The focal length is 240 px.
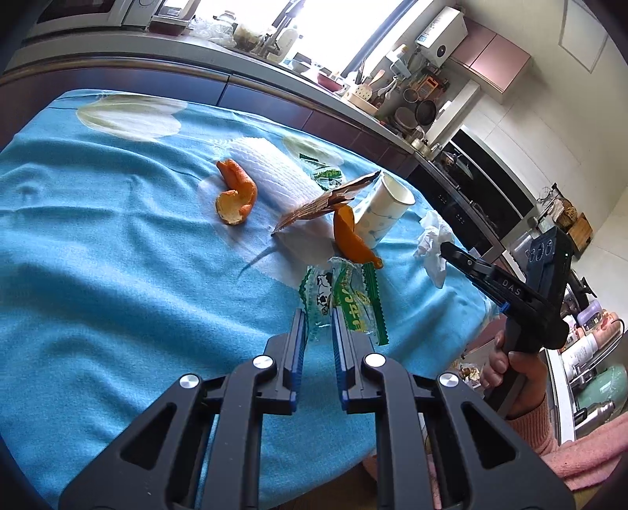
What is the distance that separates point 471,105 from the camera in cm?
147.8

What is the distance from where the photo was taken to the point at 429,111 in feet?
5.533

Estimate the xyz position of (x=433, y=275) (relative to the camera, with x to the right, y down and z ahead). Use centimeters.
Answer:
(12.7, 2.4, 24.0)

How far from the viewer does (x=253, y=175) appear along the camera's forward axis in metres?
0.235

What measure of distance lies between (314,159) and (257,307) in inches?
11.89

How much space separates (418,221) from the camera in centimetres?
50.0

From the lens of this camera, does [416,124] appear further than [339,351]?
Yes

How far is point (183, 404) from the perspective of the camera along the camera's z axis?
53 mm

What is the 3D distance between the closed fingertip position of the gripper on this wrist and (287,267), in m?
0.069

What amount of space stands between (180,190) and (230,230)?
0.194 ft

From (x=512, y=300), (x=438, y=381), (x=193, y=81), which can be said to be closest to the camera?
(x=438, y=381)

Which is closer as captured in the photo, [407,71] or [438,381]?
[438,381]

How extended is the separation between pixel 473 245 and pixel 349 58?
1558 mm

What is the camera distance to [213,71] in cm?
42.0

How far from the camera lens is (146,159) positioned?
0.531 ft

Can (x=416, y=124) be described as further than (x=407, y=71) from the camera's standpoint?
Yes

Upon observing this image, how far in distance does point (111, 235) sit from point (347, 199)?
0.202m

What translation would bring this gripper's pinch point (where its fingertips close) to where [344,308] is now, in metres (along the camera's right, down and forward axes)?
(0.015, -0.006, -0.006)

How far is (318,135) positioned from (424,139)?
1373 mm

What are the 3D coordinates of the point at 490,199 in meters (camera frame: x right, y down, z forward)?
(1.338, -0.413, 1.476)

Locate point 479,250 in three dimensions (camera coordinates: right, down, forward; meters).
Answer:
(1.080, -0.018, 1.350)

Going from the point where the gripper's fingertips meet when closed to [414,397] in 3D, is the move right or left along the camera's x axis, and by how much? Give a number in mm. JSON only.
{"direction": "right", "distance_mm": 31}

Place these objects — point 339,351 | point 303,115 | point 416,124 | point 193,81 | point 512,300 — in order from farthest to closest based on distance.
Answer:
point 416,124, point 303,115, point 193,81, point 512,300, point 339,351

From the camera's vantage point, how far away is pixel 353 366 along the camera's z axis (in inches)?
3.06

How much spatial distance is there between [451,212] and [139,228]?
1.639 m

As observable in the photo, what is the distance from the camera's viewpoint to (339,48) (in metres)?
1.172

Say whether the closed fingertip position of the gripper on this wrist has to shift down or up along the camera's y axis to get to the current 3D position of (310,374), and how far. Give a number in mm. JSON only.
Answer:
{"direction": "down", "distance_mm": 40}
